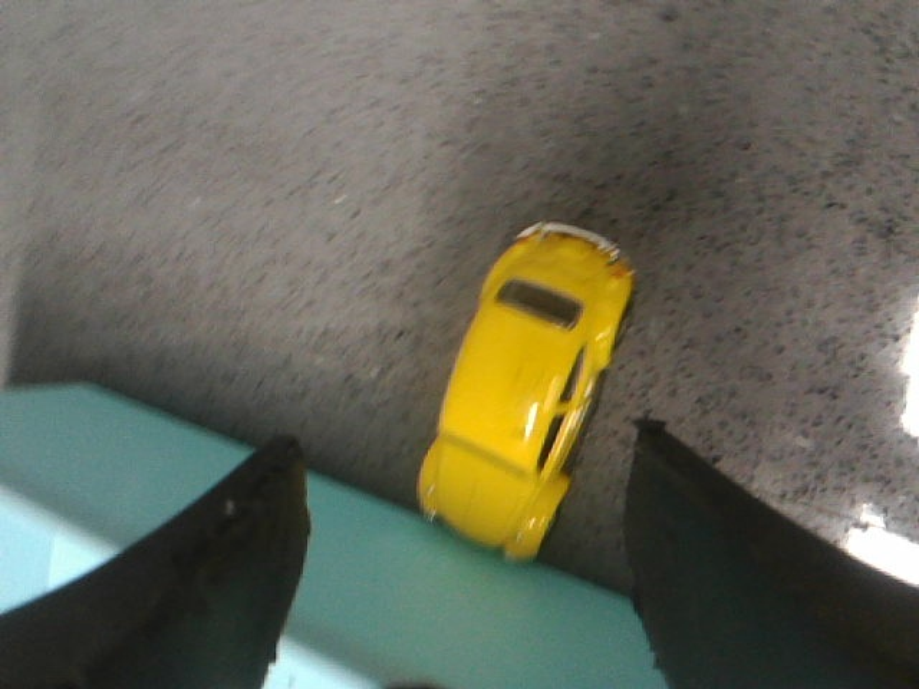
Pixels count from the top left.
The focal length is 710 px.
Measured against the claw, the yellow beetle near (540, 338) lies right.
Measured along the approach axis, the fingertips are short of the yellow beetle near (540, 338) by 90 mm.
